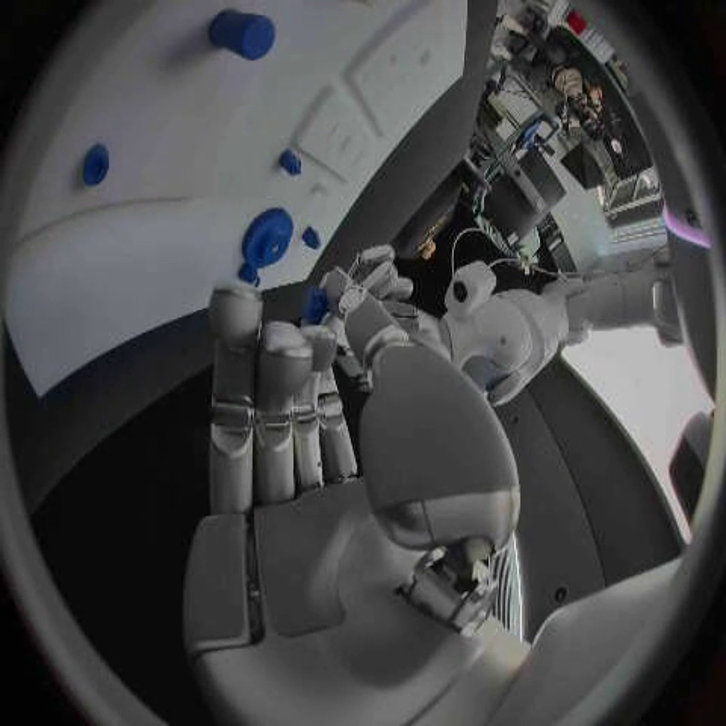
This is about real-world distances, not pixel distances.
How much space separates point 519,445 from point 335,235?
2323 millimetres

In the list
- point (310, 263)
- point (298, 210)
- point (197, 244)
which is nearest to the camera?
point (197, 244)

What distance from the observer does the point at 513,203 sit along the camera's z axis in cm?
85.4

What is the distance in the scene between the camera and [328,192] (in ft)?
0.71

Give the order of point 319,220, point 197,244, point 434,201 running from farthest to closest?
point 434,201 > point 319,220 > point 197,244

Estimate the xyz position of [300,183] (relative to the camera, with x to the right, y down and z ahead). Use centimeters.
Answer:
(-5.8, -14.6, 17.2)

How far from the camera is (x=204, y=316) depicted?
0.667 feet

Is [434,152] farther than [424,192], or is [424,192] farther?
[424,192]

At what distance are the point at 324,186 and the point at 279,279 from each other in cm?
12.9

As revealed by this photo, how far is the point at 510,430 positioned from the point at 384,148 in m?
2.42

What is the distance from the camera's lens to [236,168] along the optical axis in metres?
0.11

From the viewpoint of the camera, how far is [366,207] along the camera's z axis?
1.114 feet

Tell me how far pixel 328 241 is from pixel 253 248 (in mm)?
174

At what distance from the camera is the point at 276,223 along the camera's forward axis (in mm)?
173

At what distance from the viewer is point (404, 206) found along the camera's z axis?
482 mm

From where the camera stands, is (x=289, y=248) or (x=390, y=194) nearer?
(x=289, y=248)

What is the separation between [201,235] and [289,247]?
0.13 meters

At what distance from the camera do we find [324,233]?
289 millimetres

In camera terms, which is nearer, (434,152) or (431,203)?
(434,152)

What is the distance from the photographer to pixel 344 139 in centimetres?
15.7

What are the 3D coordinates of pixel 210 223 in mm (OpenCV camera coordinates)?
(-117, -90, 123)

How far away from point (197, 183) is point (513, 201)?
1.45 metres

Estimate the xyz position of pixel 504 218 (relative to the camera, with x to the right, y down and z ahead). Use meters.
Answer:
(0.891, -0.701, 0.926)
